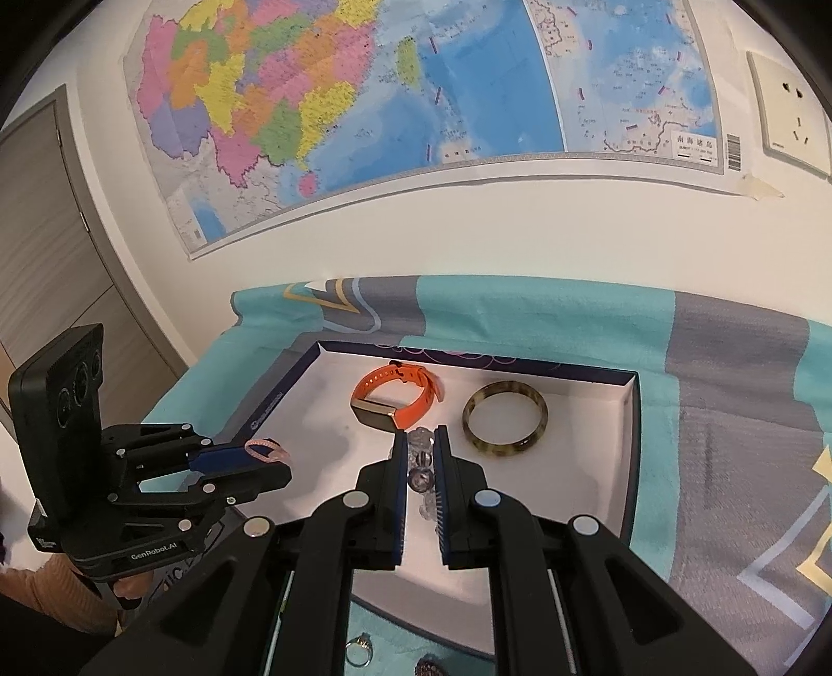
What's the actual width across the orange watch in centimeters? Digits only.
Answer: 6.7
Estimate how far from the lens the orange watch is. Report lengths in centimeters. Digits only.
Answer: 23.1
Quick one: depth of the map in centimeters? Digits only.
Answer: 25.5
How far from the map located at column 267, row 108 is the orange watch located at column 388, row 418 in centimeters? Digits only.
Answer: 37.1
